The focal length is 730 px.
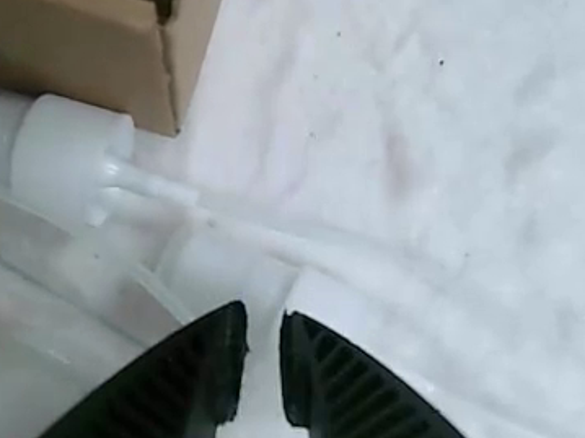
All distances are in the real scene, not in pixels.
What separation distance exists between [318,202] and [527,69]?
6.6 centimetres

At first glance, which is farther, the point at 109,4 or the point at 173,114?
the point at 173,114

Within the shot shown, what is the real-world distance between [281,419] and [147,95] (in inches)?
2.88

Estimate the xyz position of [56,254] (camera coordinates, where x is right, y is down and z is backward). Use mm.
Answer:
(-52, 8, -162)

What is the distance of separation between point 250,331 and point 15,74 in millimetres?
72

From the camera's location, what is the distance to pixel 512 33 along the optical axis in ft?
0.620

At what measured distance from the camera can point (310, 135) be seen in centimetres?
17.5

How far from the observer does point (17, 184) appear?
153 mm

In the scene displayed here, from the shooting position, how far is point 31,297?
0.522ft

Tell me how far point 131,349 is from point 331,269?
0.048 metres

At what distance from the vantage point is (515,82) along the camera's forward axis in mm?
186

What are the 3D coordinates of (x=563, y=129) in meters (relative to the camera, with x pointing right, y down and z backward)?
(0.067, -0.022, -0.184)

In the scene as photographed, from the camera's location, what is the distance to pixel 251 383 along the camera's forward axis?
0.159m

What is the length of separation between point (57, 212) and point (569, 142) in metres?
0.123

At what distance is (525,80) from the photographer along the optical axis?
0.186 metres

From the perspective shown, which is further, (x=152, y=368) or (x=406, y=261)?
(x=406, y=261)

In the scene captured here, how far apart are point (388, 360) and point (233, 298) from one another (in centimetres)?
3.7

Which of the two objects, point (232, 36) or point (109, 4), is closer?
point (109, 4)

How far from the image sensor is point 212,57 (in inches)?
7.02

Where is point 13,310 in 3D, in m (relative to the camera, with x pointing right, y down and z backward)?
(-0.060, 0.020, -0.158)

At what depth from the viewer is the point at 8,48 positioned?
139 millimetres
